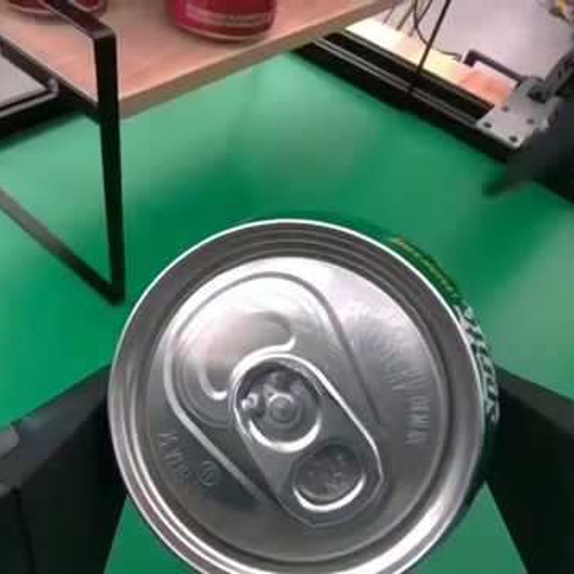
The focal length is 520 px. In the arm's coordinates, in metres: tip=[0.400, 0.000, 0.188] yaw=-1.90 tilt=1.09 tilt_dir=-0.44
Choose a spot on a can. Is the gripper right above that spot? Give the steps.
Can: pixel (303, 401)
Where the gripper would land: (304, 381)
Offset right in the picture ~ -0.007 m
Offset up in the picture ~ -0.018 m
Picture right, in the arm's axes = (cos(yaw), sin(yaw)) = (cos(-1.90), sin(-1.90)) = (-0.323, -0.946)
Picture up, in the arm's axes = (-sin(yaw), cos(yaw)) = (0.946, -0.323)
Move = offset right * picture right + offset up * picture up = -0.007 * (-0.323, -0.946) + (-0.018) * (0.946, -0.323) = (-0.015, 0.012) m
New position = tip + move = (0.400, 0.000) + (-0.015, 0.012) = (0.385, 0.012) m
Length of the move = sqrt((-0.015)**2 + 0.012**2) = 0.019 m
Lined up (within 0.02 m)? 0.019 < 0.02, so yes
